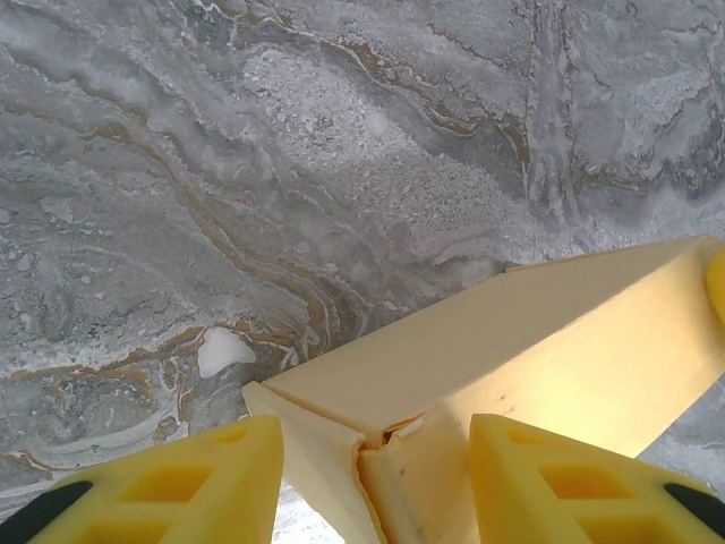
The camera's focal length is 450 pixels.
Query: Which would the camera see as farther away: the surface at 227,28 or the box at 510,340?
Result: surface at 227,28
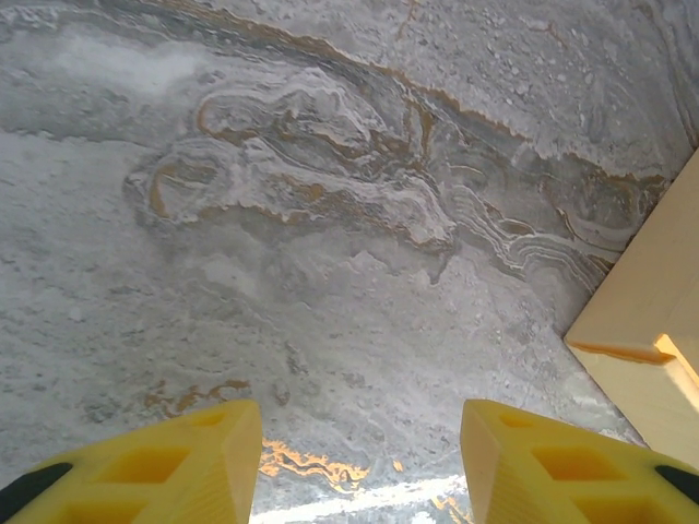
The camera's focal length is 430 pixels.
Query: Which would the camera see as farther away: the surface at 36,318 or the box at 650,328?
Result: box at 650,328
